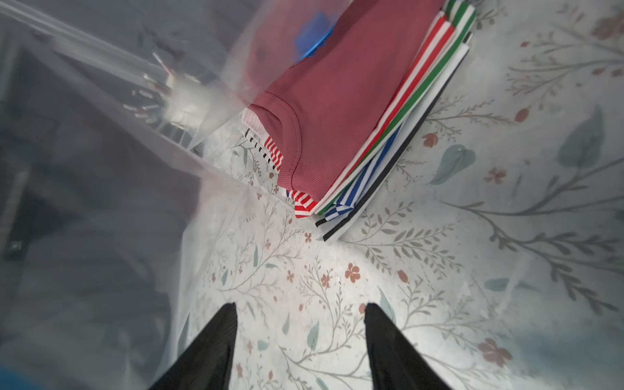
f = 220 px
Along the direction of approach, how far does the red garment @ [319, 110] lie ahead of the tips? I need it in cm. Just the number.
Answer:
17.2
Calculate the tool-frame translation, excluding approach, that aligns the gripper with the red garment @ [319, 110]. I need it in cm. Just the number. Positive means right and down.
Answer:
(1.5, -5.7)
